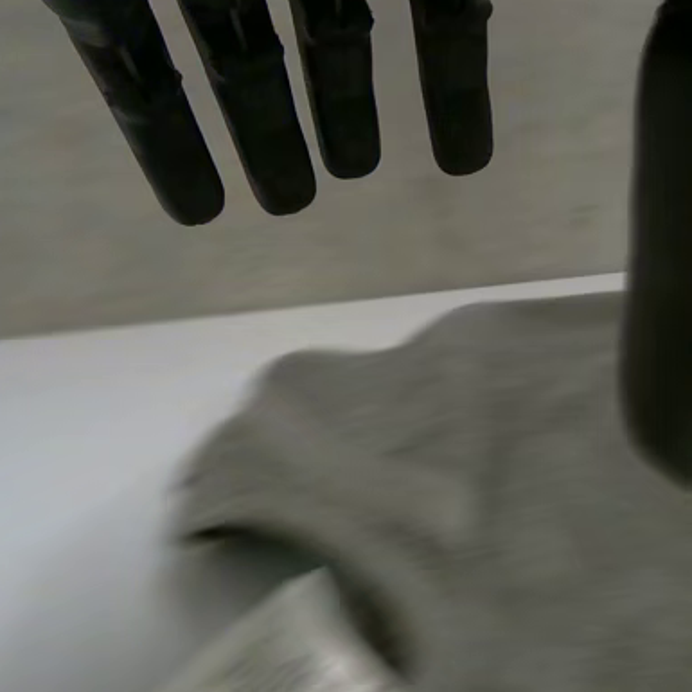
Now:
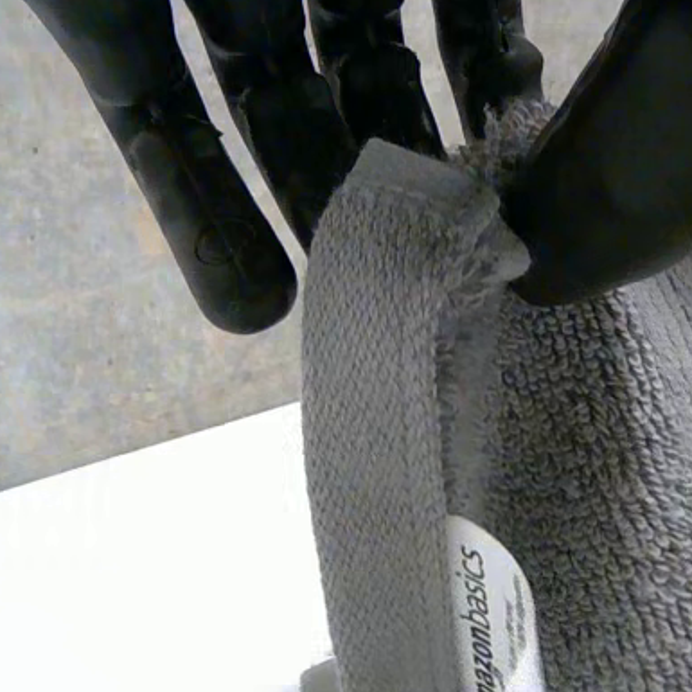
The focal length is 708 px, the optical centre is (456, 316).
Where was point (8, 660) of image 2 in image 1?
out of view
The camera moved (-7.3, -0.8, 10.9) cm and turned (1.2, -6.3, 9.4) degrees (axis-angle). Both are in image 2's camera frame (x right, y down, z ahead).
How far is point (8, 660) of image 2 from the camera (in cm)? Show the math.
Same point in image 1: out of view, so can't triangulate
Estimated depth ≈ 30.4 cm
